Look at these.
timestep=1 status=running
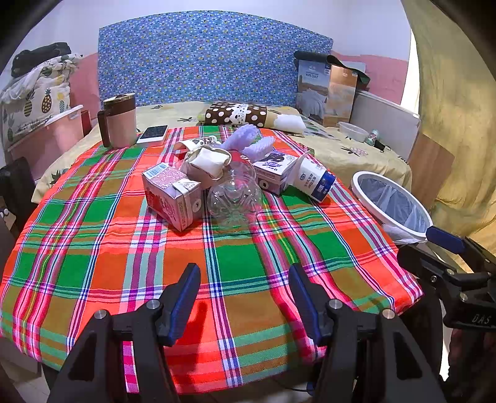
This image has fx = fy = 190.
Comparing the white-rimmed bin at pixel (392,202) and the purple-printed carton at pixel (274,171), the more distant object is the white-rimmed bin.
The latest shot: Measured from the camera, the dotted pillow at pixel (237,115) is 31 inches away.
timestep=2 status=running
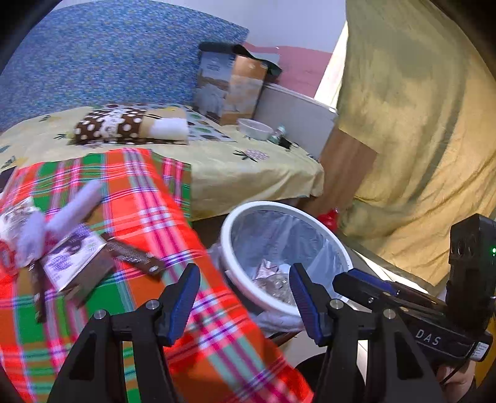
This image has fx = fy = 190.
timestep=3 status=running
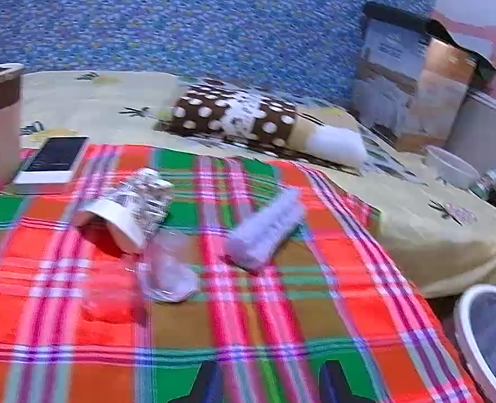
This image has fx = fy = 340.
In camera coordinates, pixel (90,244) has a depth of 11 inches.
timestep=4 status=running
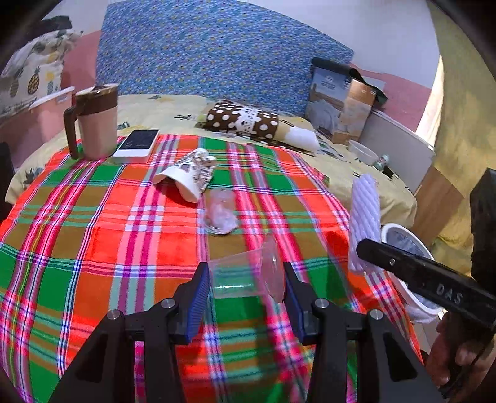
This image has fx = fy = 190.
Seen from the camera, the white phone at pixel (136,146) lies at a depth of 12 inches.
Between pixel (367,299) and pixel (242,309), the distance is 6 inches.
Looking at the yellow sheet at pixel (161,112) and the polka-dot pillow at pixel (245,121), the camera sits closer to the polka-dot pillow.
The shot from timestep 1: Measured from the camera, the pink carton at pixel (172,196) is 7 inches away.
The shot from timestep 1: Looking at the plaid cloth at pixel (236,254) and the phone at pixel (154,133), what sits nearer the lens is the plaid cloth.
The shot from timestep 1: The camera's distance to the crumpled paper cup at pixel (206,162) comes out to 7 inches.
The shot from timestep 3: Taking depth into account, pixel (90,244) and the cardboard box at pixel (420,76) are 48 inches apart.
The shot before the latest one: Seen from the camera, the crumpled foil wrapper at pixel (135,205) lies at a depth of 11 inches.
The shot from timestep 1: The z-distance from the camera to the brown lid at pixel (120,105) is 12 inches.
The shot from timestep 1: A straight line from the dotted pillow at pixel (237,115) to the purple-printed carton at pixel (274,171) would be 26 inches long.
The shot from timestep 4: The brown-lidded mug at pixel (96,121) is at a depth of 8 inches.
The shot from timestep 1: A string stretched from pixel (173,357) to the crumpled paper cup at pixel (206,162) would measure 7 inches.
